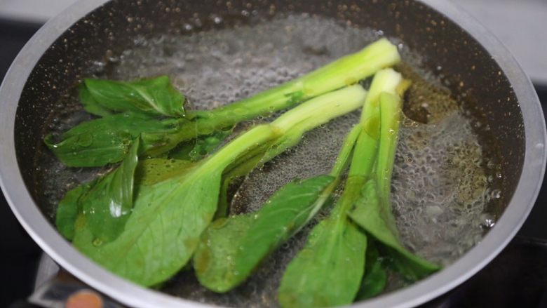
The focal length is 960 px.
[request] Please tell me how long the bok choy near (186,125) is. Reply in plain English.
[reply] In the real world, the longest dimension of the bok choy near (186,125) is about 17.7 cm.
